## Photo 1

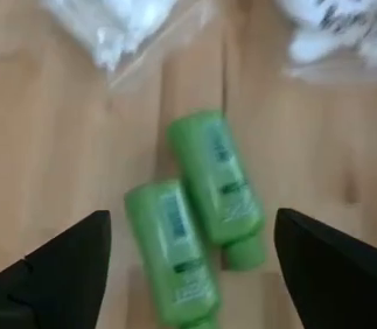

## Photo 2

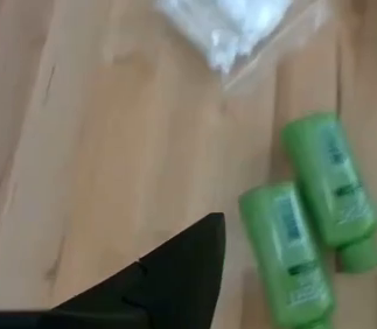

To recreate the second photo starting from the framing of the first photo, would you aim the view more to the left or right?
left
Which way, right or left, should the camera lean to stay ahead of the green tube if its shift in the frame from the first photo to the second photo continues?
right
